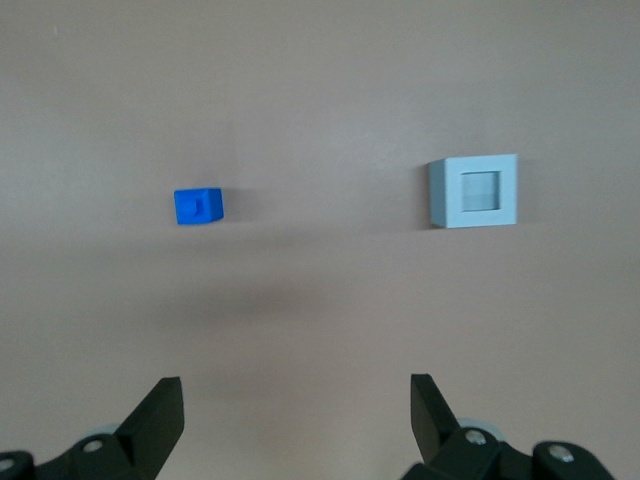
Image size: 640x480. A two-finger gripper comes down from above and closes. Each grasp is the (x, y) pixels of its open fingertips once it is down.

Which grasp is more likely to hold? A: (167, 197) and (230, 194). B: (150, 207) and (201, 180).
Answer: A

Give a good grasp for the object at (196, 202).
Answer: [[192, 174], [206, 236]]

